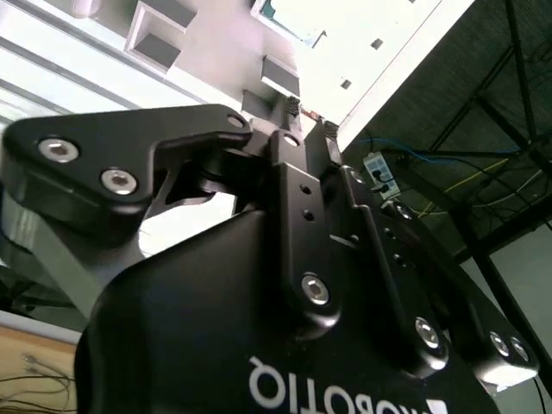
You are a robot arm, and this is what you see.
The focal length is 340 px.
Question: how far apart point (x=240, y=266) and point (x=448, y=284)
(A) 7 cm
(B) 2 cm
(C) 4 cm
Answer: (A)

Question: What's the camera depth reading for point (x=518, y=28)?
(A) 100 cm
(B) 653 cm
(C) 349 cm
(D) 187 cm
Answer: (A)

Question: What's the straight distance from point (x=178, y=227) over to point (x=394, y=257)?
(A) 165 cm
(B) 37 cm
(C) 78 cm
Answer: (B)

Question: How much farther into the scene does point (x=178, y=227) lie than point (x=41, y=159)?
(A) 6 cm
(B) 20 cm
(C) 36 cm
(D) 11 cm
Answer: (C)

